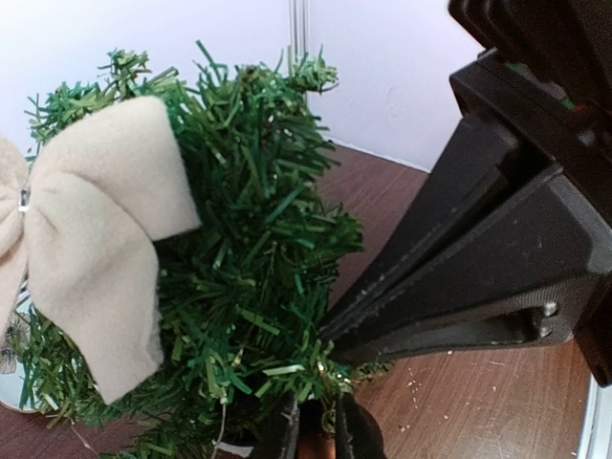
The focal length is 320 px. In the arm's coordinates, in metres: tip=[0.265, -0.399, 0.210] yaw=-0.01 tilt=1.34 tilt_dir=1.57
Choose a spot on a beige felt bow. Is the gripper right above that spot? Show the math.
Beige felt bow: at (107, 185)
Spot straight below the gripper: (317, 406)
Error right in the image ≈ -0.055 m
Error up in the image ≈ 0.024 m
Image right, in the arm's axes = (cos(yaw), sin(yaw)) = (cos(-0.01), sin(-0.01)) = (1.000, -0.010)
Image up, in the arm's axes = (-sin(yaw), cos(yaw)) = (0.010, 1.000)
Move = error right · image right + error up · image up = -0.055 · (1.000, -0.010) + 0.024 · (0.010, 1.000) = (-0.055, 0.025) m
Target = tip + move = (0.265, -0.399) + (-0.055, 0.025) = (0.210, -0.374) m
Length of the move = √((-0.055)² + 0.025²) = 0.060 m
Lined up (within 0.02 m)? 0.060 ≥ 0.02, so no
